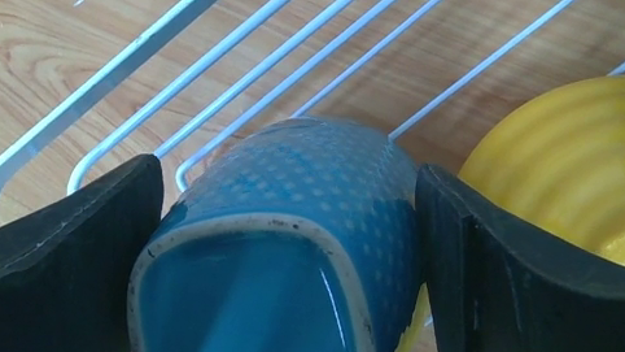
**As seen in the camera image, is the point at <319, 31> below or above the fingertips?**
Above.

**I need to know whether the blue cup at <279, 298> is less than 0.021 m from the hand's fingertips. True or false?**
False.

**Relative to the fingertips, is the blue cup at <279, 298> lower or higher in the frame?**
Lower.

